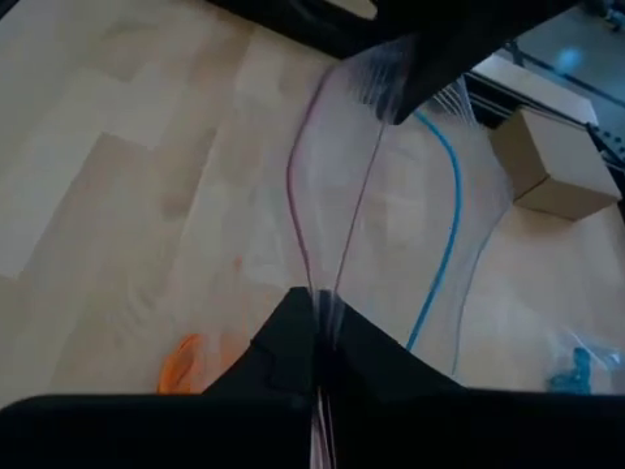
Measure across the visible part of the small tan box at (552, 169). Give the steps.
Physical size ≈ 14.2 cm
Edge pixels: (519, 108), (578, 217)
Size in pixels = √((578 - 519)² + (217 - 108)²) = 124 px
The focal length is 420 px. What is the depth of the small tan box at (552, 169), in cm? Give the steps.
Depth = focal length · physical size / size in pixels = 420 · 14.2 / 124 = 48.1 cm
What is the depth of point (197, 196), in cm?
33.4
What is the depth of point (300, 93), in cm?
44.2
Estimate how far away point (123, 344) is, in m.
0.261
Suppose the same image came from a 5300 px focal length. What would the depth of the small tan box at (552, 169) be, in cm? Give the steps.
Depth = focal length · physical size / size in pixels = 5300 · 14.2 / 124 = 606.9 cm
